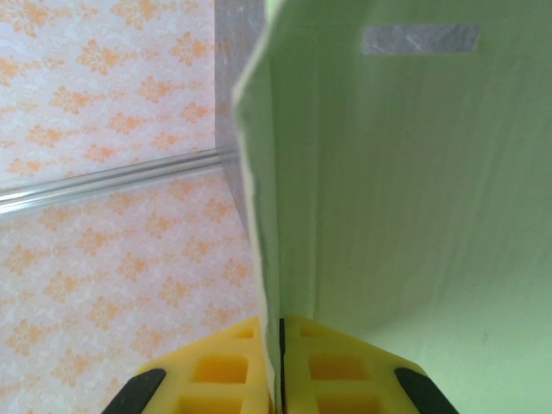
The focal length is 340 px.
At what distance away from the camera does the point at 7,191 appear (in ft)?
2.078

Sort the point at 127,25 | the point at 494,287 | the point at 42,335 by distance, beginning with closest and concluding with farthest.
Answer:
the point at 494,287 < the point at 127,25 < the point at 42,335

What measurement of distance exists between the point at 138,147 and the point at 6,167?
22.0 cm

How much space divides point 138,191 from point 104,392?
37.5 cm

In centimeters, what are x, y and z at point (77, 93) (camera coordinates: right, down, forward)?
(-30.5, -16.7, 50.4)

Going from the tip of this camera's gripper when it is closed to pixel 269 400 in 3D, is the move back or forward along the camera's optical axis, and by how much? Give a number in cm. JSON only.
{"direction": "back", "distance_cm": 3.9}

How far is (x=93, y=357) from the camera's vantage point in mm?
569

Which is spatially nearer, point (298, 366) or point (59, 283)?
point (298, 366)

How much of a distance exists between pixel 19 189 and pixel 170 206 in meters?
0.279

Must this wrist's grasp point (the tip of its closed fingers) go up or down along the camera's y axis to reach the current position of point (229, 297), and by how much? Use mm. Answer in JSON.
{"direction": "down", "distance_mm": 143}

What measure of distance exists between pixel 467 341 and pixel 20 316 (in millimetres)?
714

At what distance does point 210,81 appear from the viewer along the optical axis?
0.567m

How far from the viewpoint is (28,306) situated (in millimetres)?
586

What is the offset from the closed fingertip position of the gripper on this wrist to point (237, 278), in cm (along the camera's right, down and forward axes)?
(-8.3, 11.0, 57.0)

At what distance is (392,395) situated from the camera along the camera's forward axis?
55 millimetres

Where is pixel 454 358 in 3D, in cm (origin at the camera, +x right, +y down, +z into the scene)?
(4.9, 4.4, 9.4)

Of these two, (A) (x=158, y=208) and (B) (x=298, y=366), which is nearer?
(B) (x=298, y=366)

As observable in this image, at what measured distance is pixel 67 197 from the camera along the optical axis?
667 mm

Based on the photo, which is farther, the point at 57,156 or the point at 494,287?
the point at 57,156

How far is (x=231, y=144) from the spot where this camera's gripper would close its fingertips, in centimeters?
48.6

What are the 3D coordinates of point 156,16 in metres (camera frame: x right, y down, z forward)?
(-0.161, -0.245, 0.438)

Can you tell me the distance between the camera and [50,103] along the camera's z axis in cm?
50.2

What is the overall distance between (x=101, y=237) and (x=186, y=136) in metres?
0.260

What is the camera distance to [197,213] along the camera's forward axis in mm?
710

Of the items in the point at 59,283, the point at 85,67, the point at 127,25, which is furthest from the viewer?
the point at 59,283

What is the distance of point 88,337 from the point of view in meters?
0.580

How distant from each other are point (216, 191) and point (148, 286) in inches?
9.45
